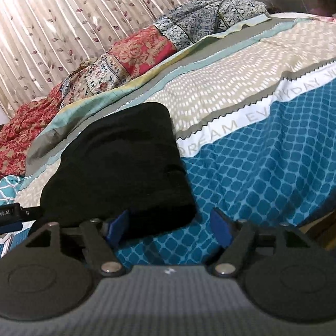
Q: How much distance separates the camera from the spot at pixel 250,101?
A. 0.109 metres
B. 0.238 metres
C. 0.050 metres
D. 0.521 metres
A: B
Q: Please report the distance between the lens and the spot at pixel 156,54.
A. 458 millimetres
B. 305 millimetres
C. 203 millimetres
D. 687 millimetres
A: D
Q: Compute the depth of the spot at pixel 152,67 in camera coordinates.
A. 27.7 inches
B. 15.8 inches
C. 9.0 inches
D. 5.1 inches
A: A
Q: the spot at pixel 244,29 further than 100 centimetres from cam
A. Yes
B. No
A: B
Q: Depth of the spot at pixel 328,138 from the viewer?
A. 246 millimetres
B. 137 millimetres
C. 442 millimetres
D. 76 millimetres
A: B
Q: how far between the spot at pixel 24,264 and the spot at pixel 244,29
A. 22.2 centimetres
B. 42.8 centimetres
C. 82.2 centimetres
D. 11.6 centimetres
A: C
